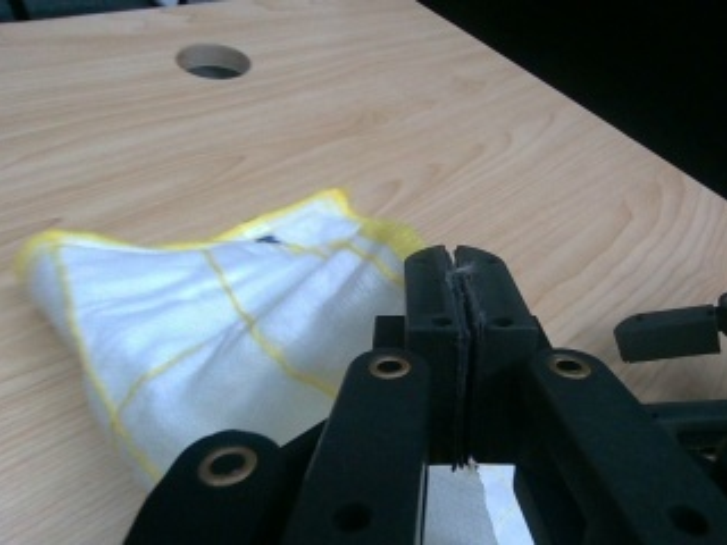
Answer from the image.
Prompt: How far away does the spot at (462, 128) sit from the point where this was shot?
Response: The spot at (462, 128) sits about 35.5 centimetres away.

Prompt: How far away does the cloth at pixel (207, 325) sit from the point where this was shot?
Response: The cloth at pixel (207, 325) sits about 20.2 centimetres away.

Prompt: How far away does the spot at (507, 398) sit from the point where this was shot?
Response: The spot at (507, 398) sits about 7.8 centimetres away.

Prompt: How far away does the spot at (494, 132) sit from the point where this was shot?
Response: The spot at (494, 132) sits about 36.0 centimetres away.

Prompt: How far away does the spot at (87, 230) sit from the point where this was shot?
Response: The spot at (87, 230) sits about 24.0 centimetres away.

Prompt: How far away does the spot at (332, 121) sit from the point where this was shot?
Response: The spot at (332, 121) sits about 33.3 centimetres away.

